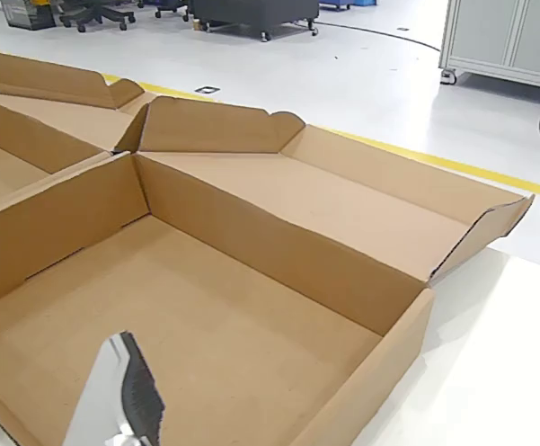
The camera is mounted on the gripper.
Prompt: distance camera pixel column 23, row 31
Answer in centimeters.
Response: Approx. 432.3 cm

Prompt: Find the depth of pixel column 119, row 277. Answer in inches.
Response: Approx. 16.4 in

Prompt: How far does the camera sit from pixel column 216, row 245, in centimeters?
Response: Approx. 43.3 cm

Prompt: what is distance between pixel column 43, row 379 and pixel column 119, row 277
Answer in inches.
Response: Approx. 4.3 in

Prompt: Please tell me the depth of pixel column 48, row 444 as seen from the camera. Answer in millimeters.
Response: Approx. 282 mm

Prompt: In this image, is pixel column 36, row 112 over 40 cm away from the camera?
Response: Yes

